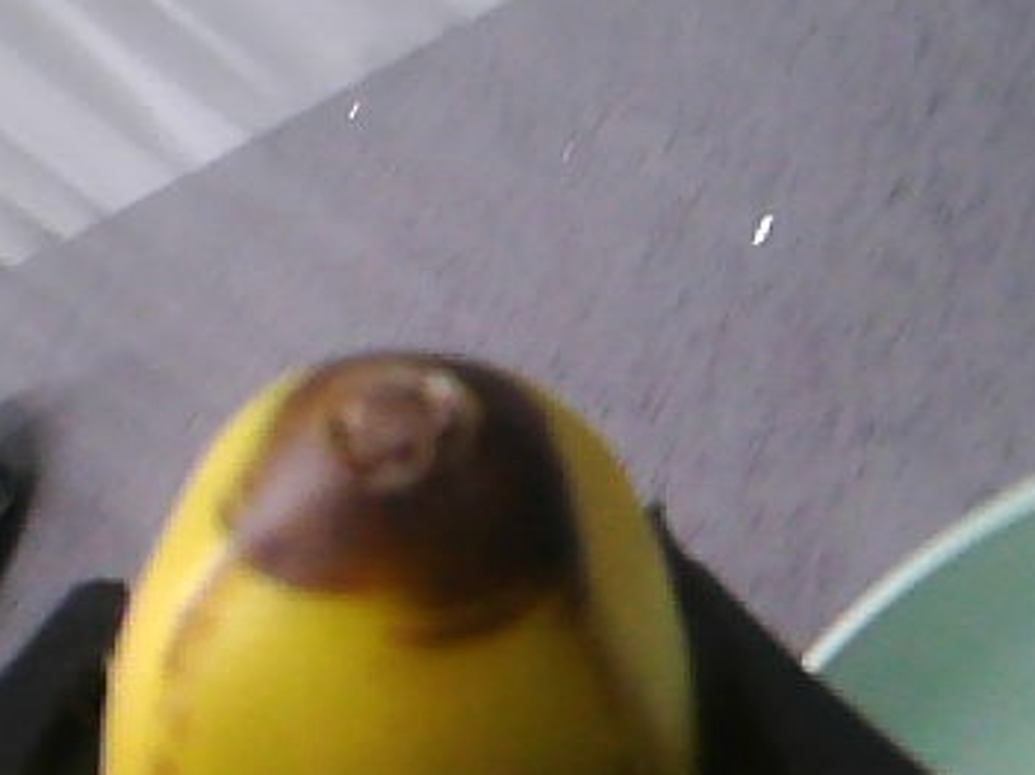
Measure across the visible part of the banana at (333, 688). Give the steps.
Real span: about 3.4 cm
Endpoints: (107, 688), (691, 688)
Span in pixels = 691 - 107 = 584 px
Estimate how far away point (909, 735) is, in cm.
25.2
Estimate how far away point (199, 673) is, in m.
0.077
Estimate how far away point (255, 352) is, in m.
0.761
